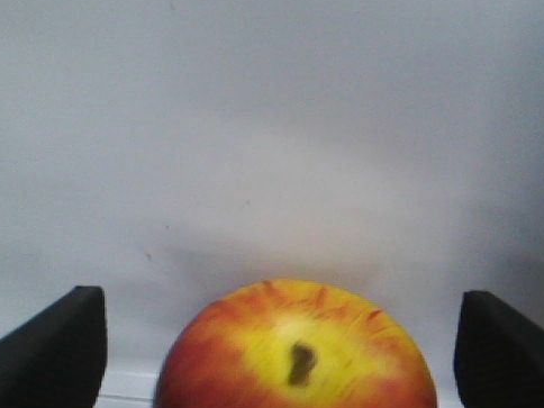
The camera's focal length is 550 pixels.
**In the wrist camera, up or down from the end effector centerline, how far is the apple at (293, 388), in cm? Use a full sentence.**
According to the wrist camera, the apple at (293, 388) sits relative to the claw's center line at 1.4 centimetres down.

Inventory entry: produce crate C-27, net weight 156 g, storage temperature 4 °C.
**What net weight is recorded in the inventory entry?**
156 g

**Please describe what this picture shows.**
A red and yellow apple lies between two black gripper fingertips against a plain, pale grey surface.

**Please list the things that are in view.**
Apple, two black gripper fingertips, pale grey surface

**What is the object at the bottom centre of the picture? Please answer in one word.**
Apple

